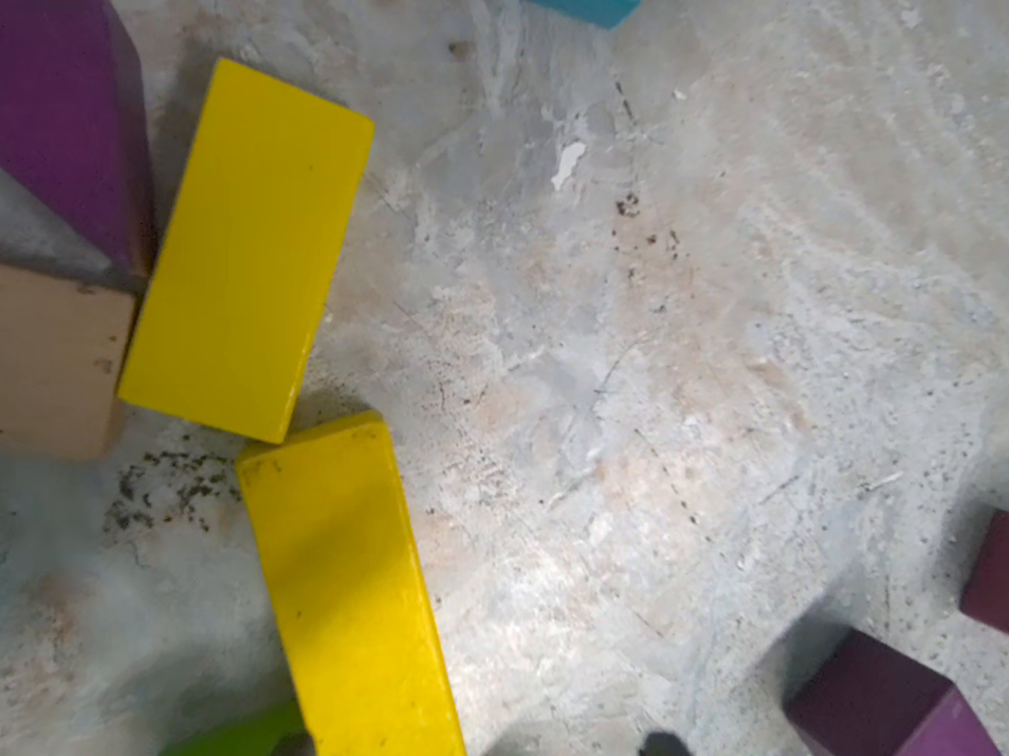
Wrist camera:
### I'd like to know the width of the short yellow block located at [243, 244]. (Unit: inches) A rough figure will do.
Best guess: 1 in.

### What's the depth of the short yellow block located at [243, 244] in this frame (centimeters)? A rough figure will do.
The depth is 13 cm.

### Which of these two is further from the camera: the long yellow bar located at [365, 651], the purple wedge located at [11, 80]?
The long yellow bar, I'd say.

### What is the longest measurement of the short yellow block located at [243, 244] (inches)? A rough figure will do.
I make the short yellow block located at [243, 244] about 2 in.

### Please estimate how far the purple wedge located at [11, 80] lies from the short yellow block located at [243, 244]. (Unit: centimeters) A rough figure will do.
About 4 cm, straight-line.

